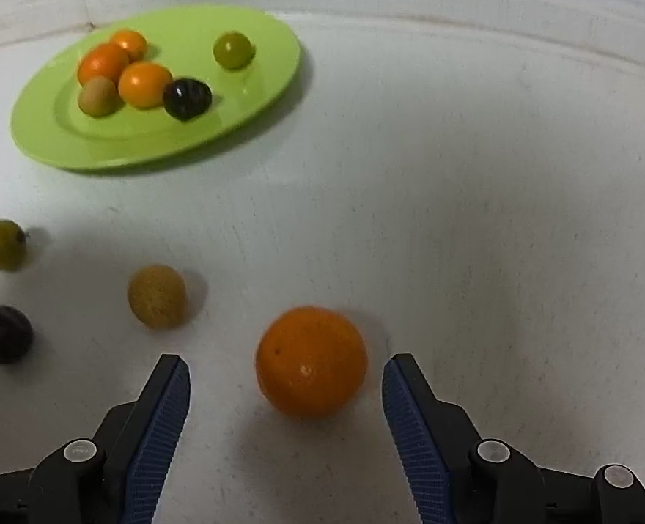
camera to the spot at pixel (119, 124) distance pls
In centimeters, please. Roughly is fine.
27 cm
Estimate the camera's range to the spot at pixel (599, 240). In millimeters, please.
221 mm
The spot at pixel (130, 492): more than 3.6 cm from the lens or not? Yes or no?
Yes
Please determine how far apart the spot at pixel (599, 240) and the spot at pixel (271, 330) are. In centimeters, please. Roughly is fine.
19 cm
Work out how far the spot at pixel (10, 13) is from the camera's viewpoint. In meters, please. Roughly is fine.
0.36 m
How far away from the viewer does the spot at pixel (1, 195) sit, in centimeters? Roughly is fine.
24 cm
